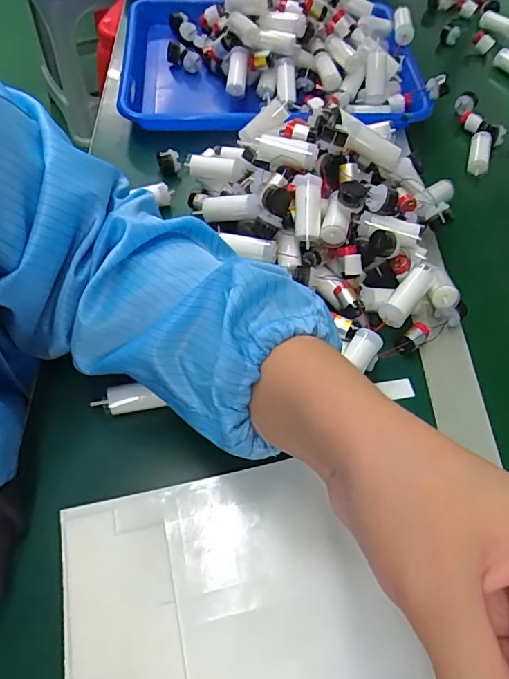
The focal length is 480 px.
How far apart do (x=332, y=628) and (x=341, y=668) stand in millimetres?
19

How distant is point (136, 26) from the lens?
0.634 m

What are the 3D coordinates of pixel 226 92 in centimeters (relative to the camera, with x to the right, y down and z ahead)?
(-3.1, -27.9, 54.4)

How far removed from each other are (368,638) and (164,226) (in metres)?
0.263

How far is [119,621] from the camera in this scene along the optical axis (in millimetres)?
273

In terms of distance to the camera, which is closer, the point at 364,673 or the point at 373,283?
the point at 364,673

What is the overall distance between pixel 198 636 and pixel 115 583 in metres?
0.057

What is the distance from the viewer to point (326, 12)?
0.543 meters

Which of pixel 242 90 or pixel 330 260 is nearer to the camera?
pixel 330 260

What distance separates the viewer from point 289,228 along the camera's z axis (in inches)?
15.41

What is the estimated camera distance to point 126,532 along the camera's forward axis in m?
0.299

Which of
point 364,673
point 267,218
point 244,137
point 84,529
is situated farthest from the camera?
point 244,137

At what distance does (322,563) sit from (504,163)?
1.671 feet

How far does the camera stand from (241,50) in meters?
0.519

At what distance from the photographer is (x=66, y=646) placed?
265mm

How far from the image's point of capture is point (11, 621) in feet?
1.014

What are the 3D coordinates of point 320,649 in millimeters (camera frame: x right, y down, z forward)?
(37, 175, 266)

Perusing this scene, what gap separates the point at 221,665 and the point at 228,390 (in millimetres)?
162

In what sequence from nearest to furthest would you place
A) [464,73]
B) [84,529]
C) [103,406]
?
[84,529] → [103,406] → [464,73]

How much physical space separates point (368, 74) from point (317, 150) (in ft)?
0.689

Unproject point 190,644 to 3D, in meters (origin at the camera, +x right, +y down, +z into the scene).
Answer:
(-0.036, 0.173, 0.269)

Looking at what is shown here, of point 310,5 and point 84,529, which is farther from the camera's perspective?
point 310,5

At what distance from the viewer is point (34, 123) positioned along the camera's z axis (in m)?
0.258
